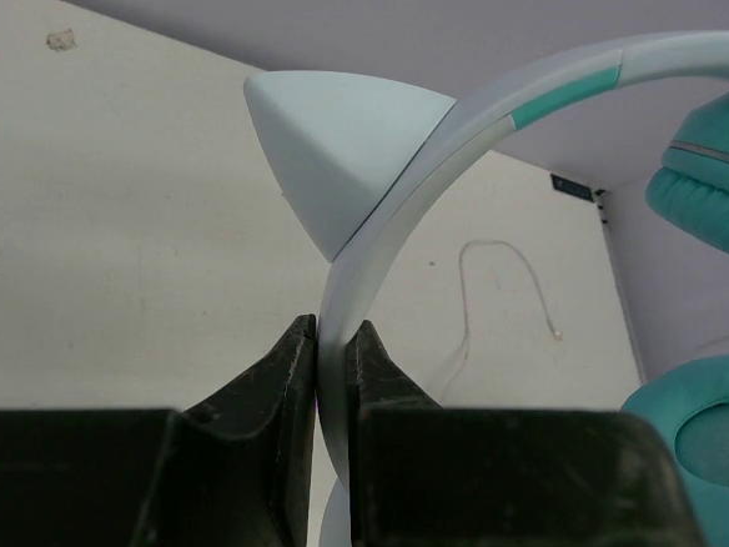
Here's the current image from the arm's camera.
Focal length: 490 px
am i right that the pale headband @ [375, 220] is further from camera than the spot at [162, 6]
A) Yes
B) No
B)

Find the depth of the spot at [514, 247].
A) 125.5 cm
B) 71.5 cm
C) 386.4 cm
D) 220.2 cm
B)

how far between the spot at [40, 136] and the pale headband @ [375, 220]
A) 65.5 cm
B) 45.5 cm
B)

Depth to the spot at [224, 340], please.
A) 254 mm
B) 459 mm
B)

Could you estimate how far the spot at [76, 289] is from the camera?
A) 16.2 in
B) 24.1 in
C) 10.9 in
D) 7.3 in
A)

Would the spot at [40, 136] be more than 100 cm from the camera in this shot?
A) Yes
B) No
B)

